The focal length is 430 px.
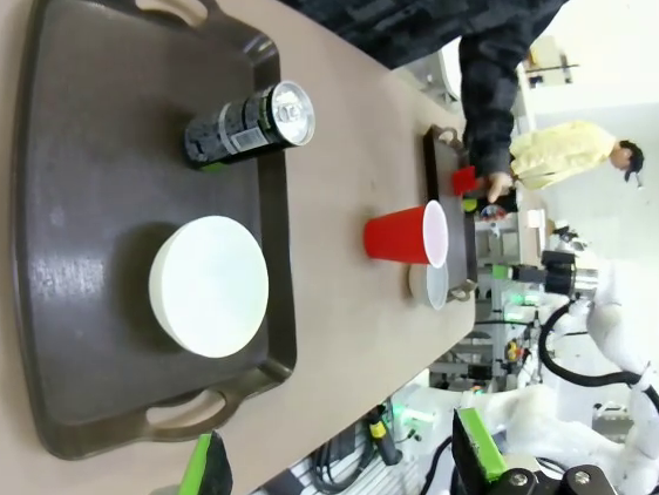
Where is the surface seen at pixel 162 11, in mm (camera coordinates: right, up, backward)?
(-159, 232, -348)

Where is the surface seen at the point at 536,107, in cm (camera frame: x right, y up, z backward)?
(193.0, 131.8, -351.1)

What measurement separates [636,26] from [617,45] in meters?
0.369

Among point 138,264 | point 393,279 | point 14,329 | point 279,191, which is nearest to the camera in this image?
point 14,329

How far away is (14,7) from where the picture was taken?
0.224 m

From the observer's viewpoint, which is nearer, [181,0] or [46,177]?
[46,177]

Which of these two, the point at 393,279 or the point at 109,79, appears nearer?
the point at 109,79

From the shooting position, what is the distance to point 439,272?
864 mm

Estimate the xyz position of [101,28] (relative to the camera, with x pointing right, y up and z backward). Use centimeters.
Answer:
(-19.5, 19.4, -30.0)

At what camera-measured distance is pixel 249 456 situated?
0.440 m

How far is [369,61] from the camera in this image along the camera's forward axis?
74.8 centimetres

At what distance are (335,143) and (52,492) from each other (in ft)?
1.874

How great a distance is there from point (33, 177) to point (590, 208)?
15.518 ft

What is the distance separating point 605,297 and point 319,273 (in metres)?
0.536

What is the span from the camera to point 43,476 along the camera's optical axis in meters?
0.240

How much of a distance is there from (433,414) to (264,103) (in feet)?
3.097

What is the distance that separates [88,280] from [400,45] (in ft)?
2.137

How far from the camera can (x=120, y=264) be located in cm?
32.1

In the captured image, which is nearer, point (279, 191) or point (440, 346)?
point (279, 191)

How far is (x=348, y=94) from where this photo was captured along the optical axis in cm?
67.7

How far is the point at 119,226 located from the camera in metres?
0.321

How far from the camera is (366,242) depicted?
0.673 metres

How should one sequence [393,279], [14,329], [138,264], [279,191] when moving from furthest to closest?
[393,279]
[279,191]
[138,264]
[14,329]
